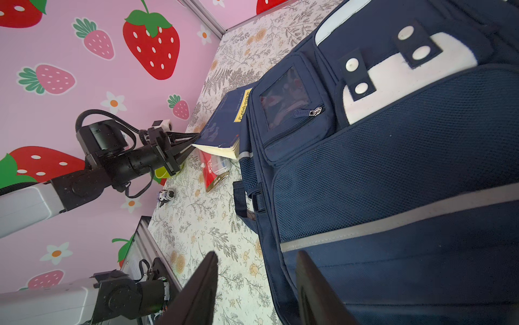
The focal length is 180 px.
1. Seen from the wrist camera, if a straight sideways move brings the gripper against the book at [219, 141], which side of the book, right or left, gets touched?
Right.
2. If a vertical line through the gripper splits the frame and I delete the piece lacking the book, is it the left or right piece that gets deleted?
Right.
